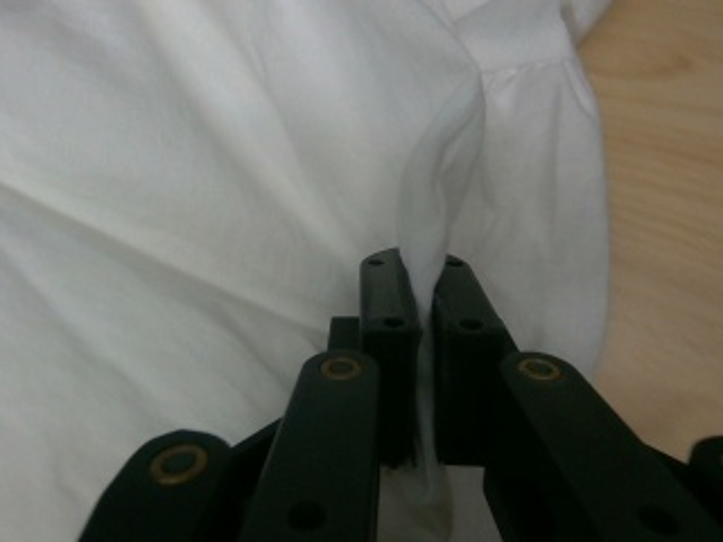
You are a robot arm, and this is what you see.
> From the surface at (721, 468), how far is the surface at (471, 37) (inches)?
About 6 in
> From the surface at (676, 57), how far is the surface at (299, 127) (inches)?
About 5 in
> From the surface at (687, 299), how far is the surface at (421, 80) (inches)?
About 4 in
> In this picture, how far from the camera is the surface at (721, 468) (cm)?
About 6 cm
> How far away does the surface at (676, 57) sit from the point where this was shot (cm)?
About 15 cm
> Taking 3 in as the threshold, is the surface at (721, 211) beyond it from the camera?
Yep
